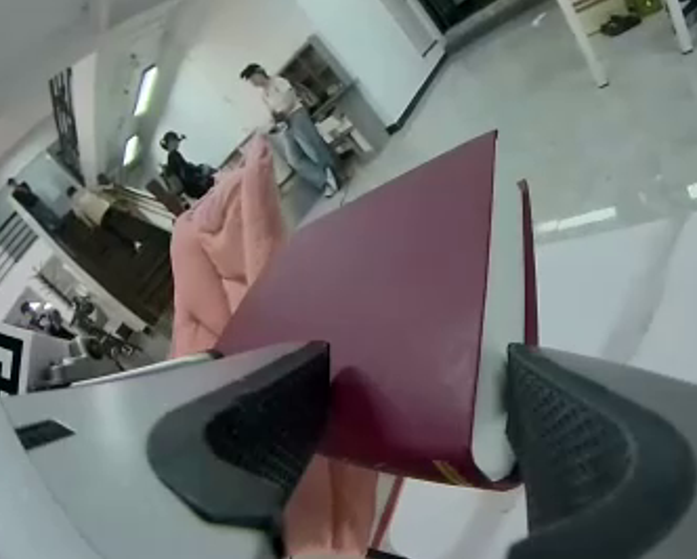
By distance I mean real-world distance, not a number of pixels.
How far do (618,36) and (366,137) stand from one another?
2.460 m

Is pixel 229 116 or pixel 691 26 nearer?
pixel 691 26

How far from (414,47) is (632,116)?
12.101ft

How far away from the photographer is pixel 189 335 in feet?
3.098

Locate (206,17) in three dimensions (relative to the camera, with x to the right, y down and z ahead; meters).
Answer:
(-1.879, -2.937, 2.900)

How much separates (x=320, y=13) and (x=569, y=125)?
9.136 feet

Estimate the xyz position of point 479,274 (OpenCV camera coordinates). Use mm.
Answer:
(41, 0, 96)

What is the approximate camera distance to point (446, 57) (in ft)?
13.168

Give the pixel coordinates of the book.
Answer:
[397, 288]

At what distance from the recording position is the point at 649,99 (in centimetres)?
85.9

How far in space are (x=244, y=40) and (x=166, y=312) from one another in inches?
150.70

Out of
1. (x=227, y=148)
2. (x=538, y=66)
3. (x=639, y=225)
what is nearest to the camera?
(x=639, y=225)

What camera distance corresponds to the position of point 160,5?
2405 mm

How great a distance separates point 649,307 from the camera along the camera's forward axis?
309 mm

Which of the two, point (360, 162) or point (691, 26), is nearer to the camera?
point (691, 26)

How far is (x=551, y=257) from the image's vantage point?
1.539ft

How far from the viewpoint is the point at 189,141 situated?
16.518 feet

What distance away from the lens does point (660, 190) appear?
2.347 ft
